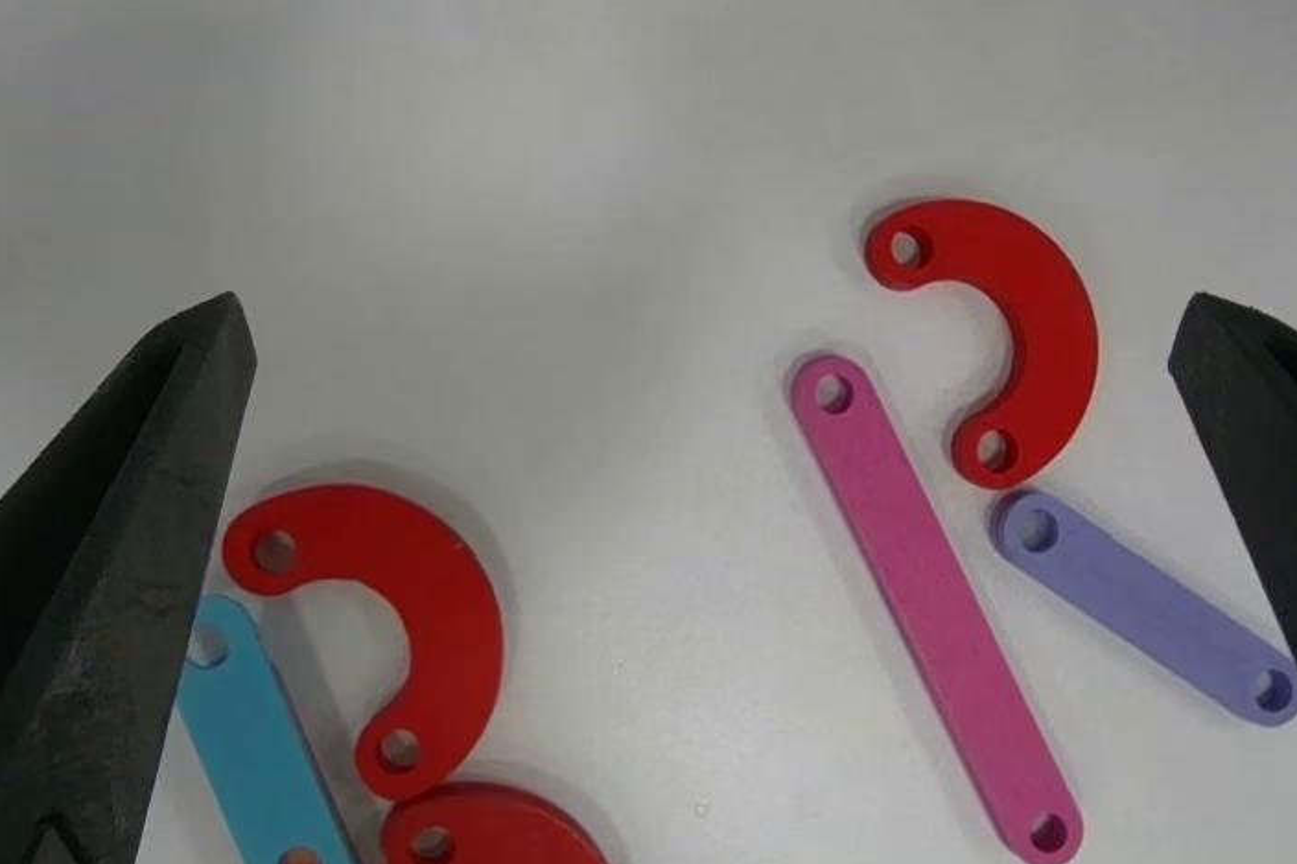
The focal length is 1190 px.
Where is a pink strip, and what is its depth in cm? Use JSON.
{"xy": [833, 400], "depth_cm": 27.5}
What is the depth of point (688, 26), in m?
0.273
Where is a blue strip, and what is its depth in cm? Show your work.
Position in the image: (236, 700)
Edges: (235, 841), (328, 802)
Size in pixels = √((328 - 235)² + (841 - 802)²) = 101 px
Actual size ≈ 2.1 cm
Depth = focal length × actual size / size in pixels = 1190 × 2.1 / 101 = 24.7 cm
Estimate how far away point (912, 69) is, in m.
0.279
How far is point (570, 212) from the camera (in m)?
0.269
